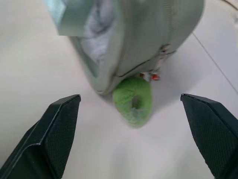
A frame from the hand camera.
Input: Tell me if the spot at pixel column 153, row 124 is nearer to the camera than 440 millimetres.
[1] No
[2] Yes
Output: 2
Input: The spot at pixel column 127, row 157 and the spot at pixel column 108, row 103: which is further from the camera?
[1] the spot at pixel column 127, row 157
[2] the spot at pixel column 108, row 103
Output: 2
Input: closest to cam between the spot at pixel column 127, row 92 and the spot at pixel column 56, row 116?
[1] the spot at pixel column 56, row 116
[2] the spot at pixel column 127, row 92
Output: 1
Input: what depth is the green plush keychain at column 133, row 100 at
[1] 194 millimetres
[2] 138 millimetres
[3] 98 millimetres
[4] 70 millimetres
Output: 1
